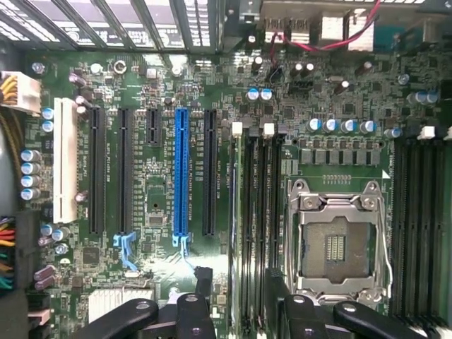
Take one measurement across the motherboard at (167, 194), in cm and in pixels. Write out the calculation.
True size ~ 30.4 cm
Edge pixels: (22, 195), (433, 193)
Apparent size = sqrt((433 - 22)**2 + (195 - 193)**2) = 411 px
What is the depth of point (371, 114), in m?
0.212
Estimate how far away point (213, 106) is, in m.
0.207
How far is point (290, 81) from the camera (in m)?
0.208
